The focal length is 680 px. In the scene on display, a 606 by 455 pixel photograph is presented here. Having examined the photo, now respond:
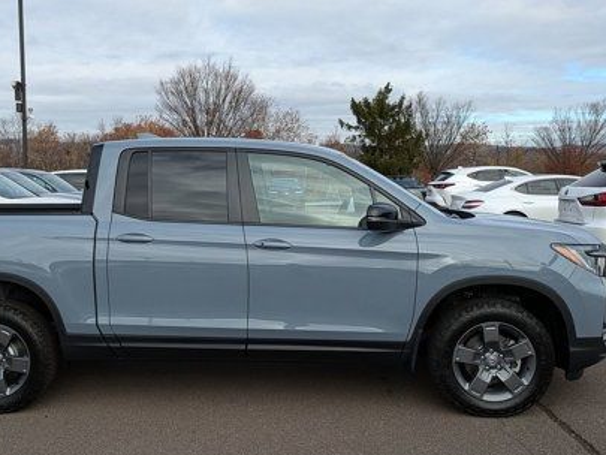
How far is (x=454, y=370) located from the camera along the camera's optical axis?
14.8ft

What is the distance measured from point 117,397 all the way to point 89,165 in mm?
1666

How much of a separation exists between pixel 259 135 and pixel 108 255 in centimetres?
3327

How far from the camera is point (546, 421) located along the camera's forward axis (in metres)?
4.56

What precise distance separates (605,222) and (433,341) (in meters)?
5.32

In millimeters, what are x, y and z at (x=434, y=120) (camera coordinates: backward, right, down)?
(-51033, 9572, -7831)

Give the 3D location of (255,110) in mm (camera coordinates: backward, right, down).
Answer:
(-38479, -2726, -6621)

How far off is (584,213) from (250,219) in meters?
6.26

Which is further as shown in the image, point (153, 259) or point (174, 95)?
point (174, 95)

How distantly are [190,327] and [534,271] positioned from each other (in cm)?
223

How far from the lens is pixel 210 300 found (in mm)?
4378

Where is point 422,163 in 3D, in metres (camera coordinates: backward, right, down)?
(-47.89, 8.18, -4.38)

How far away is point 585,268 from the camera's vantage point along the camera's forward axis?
4583mm

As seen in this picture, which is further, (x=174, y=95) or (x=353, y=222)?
(x=174, y=95)

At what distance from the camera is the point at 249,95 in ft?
125

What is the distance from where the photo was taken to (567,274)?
4.51 m

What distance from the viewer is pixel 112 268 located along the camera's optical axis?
4324mm

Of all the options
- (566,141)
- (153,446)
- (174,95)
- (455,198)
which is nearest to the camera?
(153,446)

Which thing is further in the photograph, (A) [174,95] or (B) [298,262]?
(A) [174,95]

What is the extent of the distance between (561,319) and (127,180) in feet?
9.86

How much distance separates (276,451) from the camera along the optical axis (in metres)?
3.98

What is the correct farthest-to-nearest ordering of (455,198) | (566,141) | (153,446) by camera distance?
1. (566,141)
2. (455,198)
3. (153,446)

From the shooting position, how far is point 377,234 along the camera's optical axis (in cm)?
443
